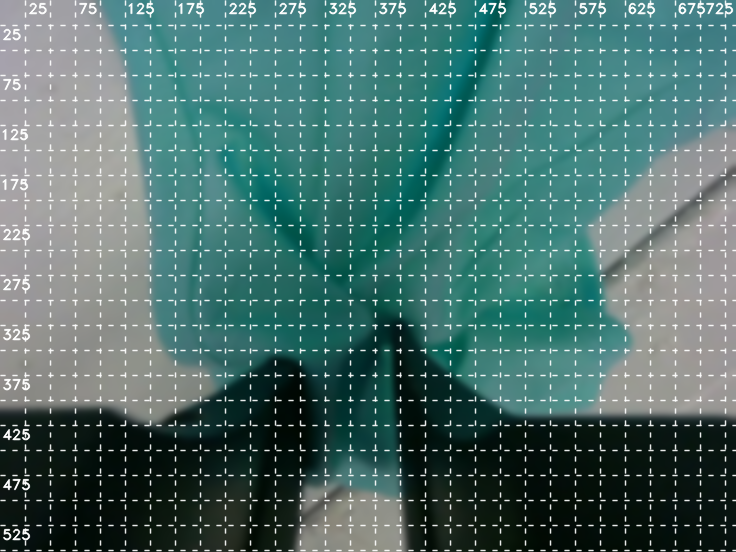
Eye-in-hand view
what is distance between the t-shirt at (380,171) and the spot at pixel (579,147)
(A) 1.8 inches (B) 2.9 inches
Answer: B
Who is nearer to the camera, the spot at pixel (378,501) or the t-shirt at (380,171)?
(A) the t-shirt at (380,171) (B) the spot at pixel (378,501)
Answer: A
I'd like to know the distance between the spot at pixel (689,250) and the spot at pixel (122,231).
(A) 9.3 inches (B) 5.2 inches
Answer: A
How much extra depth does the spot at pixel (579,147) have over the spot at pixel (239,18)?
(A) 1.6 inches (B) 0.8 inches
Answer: B
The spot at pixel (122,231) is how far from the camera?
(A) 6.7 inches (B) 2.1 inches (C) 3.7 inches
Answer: A
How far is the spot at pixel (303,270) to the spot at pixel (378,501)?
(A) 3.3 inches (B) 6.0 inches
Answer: B
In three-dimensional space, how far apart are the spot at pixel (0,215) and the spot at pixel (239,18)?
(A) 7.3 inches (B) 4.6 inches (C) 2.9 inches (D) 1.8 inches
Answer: B
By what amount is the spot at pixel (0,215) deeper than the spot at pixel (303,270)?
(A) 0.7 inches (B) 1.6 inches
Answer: B
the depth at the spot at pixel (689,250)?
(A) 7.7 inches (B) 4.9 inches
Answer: A
